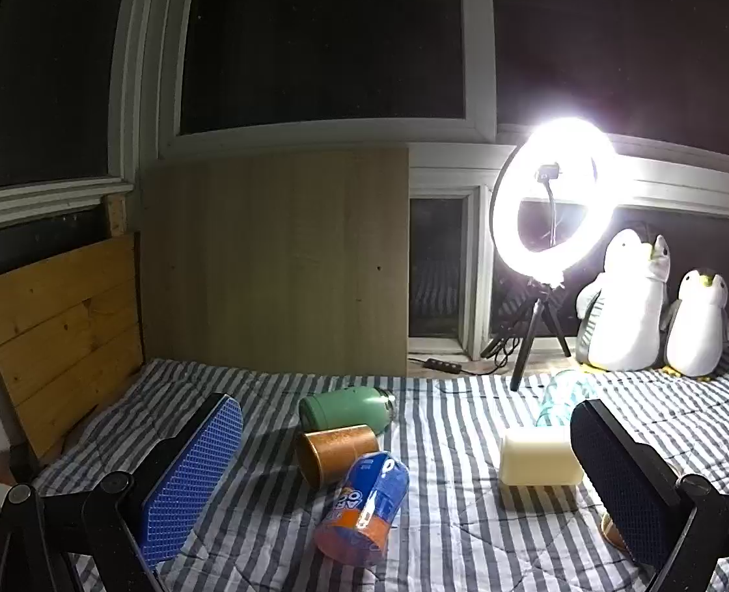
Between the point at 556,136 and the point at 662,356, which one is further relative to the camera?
the point at 662,356

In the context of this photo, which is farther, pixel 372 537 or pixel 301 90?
pixel 301 90

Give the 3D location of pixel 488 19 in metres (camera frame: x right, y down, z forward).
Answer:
(0.220, -0.520, 0.594)

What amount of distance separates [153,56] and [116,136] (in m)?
0.194

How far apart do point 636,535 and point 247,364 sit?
73.9cm

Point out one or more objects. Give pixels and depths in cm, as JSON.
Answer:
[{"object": "blue snack canister", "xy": [362, 509], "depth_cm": 33.9}]

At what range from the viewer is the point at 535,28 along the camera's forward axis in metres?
0.620

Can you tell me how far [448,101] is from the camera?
66.8 cm

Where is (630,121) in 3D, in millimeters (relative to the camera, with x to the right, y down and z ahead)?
(546, -362, 641)

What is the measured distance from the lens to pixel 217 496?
41.8 cm

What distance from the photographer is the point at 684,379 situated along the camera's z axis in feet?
1.916

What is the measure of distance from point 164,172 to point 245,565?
0.731 metres

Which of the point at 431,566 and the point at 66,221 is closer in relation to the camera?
the point at 431,566

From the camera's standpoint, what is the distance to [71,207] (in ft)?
1.975

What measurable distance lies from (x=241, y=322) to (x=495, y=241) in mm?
478

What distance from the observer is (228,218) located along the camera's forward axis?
0.722 metres

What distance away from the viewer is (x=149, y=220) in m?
0.754

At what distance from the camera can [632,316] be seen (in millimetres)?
632
